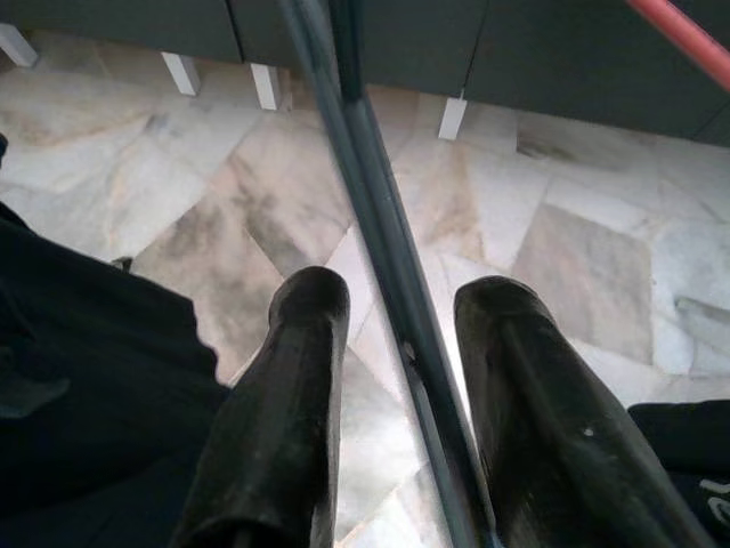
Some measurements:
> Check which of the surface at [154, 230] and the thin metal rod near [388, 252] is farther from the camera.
The surface at [154, 230]
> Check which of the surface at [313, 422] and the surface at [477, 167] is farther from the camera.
The surface at [477, 167]
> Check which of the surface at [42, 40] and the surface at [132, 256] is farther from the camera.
The surface at [42, 40]
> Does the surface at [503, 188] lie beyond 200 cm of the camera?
No
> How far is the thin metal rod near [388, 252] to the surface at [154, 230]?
~91.9 cm
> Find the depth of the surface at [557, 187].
~95.0 cm
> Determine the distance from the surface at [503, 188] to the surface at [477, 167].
~7.1 cm
